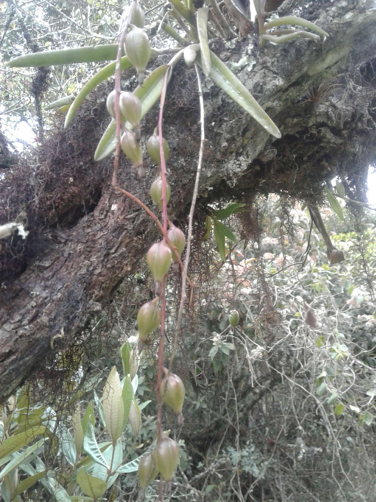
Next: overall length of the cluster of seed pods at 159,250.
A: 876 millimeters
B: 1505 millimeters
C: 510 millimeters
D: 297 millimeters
D
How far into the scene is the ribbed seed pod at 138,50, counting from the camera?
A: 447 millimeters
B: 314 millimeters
B
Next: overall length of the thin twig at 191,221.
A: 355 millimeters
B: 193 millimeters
B
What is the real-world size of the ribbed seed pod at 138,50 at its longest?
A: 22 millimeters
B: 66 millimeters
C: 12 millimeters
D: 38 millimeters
D
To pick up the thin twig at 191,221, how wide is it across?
2 millimeters
